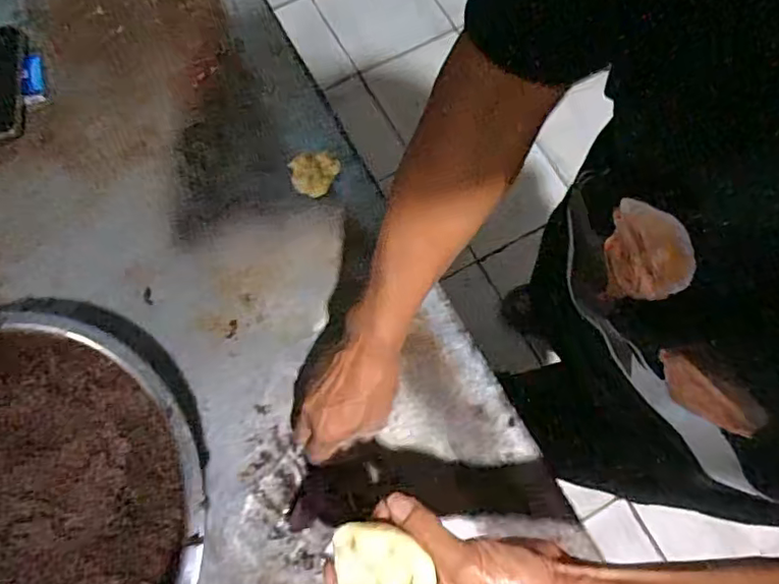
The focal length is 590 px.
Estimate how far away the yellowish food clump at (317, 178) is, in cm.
67.6
